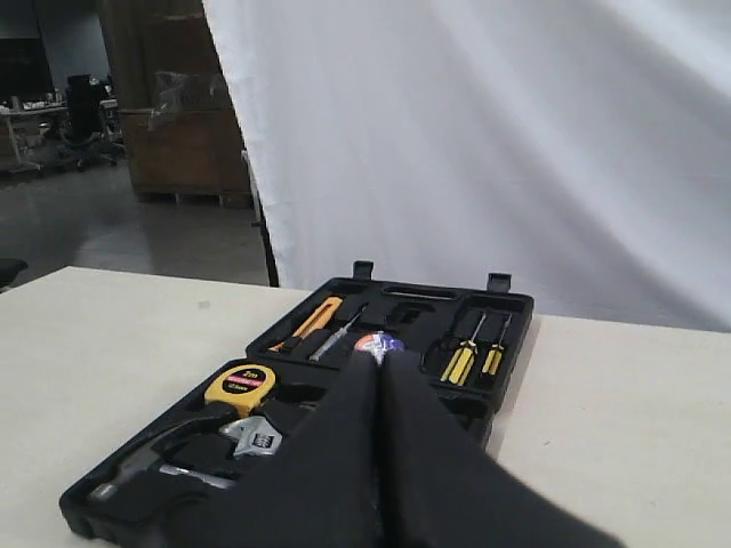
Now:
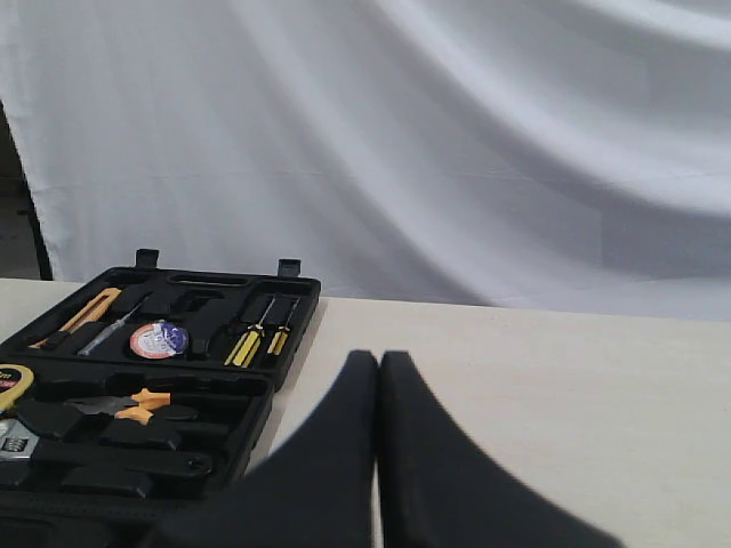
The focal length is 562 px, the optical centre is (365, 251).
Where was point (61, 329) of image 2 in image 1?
[294, 334]
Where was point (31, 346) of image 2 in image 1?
[271, 349]
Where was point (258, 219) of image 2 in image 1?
[461, 229]
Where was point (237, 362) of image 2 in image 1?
[453, 379]
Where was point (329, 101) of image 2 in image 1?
[539, 105]
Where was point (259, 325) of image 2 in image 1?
[472, 342]
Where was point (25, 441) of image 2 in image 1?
[271, 438]
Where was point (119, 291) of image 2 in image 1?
[340, 300]
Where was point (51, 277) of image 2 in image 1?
[278, 283]
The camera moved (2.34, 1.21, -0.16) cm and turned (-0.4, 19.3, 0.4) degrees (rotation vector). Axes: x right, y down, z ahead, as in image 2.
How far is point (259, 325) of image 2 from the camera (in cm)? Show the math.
Match in image 1: (472, 342)
Lens distortion: small
Without the rotation = (472, 342) rotated by (0.4, -19.3, -0.4) degrees = (281, 337)
Disparity in x = 281 - 259 = 22 px
Pixels from centre = 281 - 365 = -84 px
Depth = (focal length × move right - pixels from centre × move ahead) / disparity = (562 × 2.34 - (-84) × (-0.16)) / 22 = (1315.08 - 13.44) / 22 = 1301.64 / 22 = 59.2 cm
